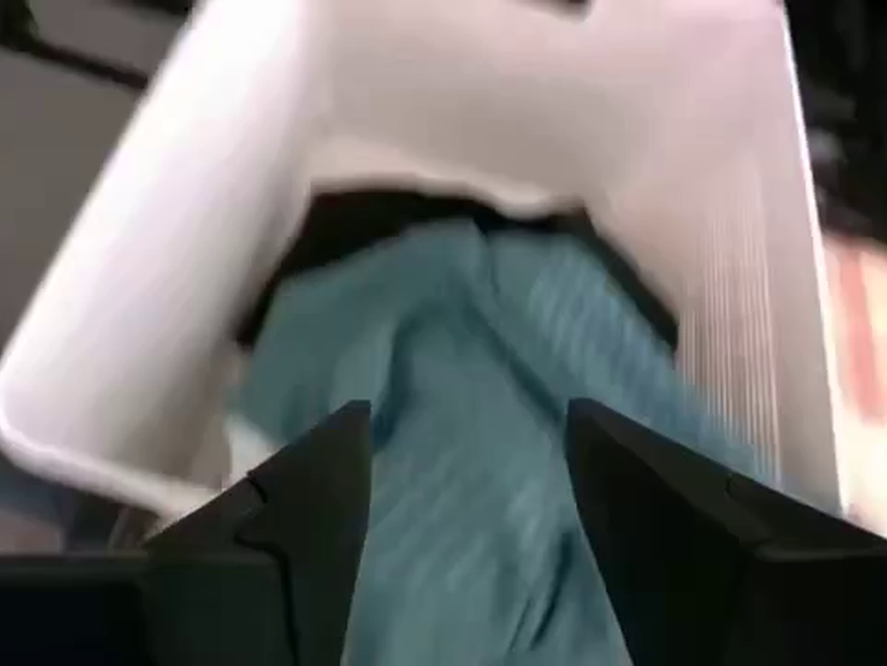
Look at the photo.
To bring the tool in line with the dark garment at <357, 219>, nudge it left.
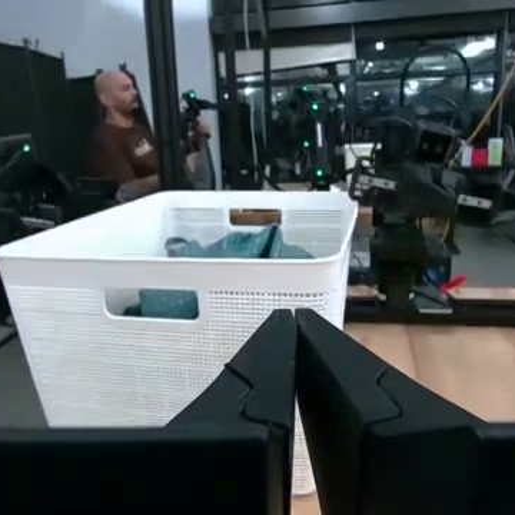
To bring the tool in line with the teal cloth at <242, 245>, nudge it left.
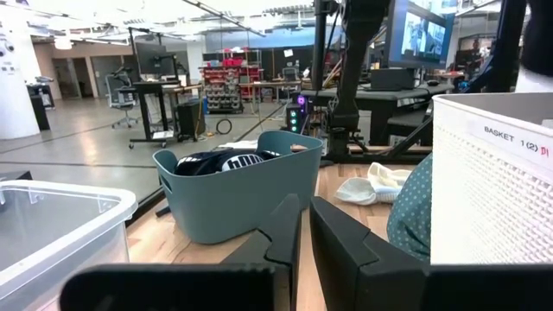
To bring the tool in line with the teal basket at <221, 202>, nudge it left.
